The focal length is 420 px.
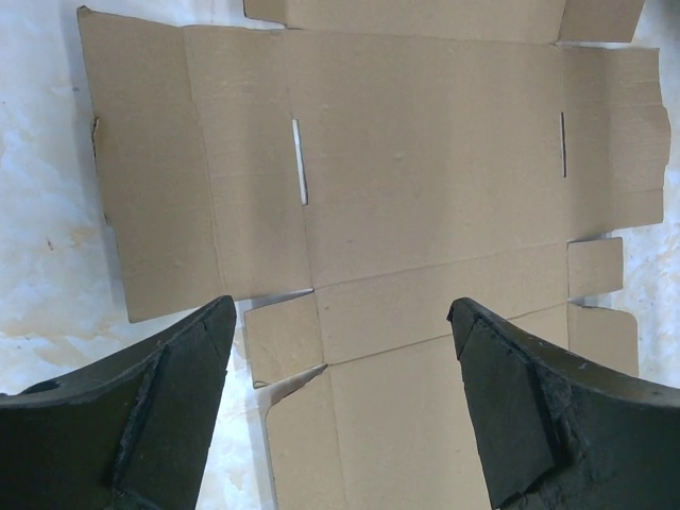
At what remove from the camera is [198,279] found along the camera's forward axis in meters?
0.272

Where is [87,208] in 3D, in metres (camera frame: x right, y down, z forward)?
(-0.154, -0.028, 0.246)

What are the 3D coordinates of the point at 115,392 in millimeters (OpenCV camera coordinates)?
(-41, 24, 72)

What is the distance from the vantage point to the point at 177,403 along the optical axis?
9.8 centimetres

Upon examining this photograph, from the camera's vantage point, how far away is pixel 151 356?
92mm

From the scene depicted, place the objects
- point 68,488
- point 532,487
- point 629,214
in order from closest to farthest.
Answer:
point 68,488 → point 532,487 → point 629,214

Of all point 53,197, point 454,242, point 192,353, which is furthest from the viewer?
point 454,242

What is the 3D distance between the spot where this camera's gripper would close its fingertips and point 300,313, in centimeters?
15.6

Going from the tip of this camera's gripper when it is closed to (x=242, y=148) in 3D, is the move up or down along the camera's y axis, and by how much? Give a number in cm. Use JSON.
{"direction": "up", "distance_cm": 9.1}

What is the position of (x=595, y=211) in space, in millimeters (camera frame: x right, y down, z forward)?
(247, -43, 407)

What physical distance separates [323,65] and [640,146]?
34.7cm

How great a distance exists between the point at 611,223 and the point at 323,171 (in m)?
0.310

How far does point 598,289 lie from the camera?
417 mm

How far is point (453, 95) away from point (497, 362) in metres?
0.282

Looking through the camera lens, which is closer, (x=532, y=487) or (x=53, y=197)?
(x=532, y=487)

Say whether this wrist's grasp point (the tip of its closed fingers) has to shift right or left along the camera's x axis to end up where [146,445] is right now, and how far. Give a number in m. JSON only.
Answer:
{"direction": "left", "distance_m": 0.041}

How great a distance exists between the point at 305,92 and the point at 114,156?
13.1 centimetres

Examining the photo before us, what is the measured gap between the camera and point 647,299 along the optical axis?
1.472 ft

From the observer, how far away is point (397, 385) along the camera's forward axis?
336mm

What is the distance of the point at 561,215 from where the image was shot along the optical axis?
390mm

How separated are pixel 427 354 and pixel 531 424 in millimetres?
264

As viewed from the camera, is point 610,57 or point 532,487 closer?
point 532,487

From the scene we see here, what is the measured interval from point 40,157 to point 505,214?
0.341 metres

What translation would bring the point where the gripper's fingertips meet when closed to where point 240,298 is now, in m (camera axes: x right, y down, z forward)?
(-0.072, 0.010, 0.134)

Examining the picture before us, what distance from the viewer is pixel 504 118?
35.6 cm

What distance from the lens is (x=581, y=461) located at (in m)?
0.069
